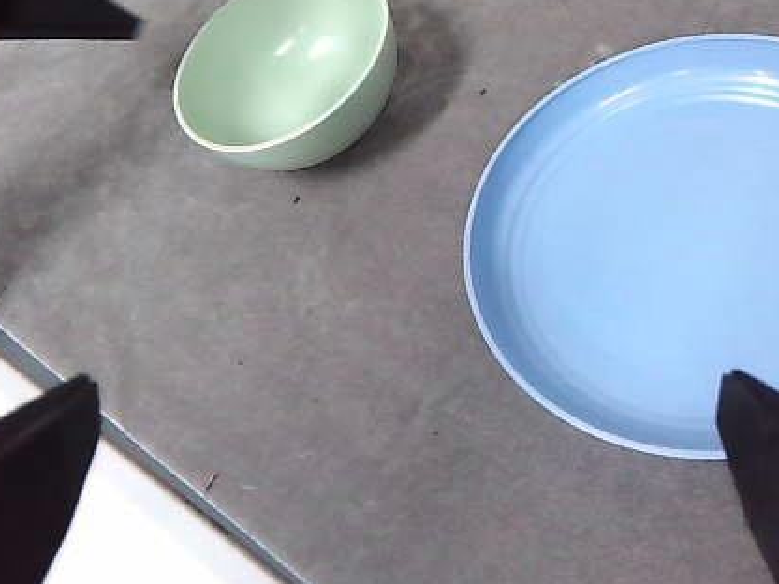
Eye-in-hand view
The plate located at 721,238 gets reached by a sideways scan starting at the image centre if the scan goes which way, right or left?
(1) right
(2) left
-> 1
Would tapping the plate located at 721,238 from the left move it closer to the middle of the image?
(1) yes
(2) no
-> 2
